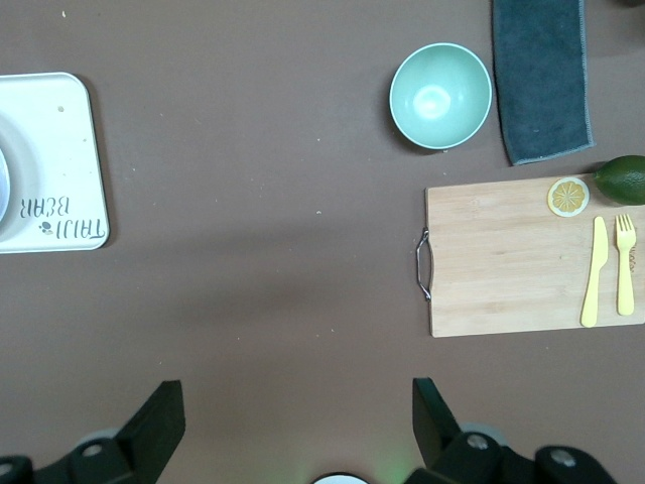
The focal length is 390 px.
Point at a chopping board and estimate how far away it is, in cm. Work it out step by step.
Position in the image: (511, 261)
Opposite edges: (534, 179), (540, 329)
Apparent span = √((540 - 534)² + (329 - 179)²) = 150 px
True span ≈ 23.6 cm
Distance from the camera = focal length × true span / apparent span = 390 × 23.6 / 150 = 61.4 cm
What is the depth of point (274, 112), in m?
0.57
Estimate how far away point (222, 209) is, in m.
0.60
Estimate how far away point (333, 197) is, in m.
0.59
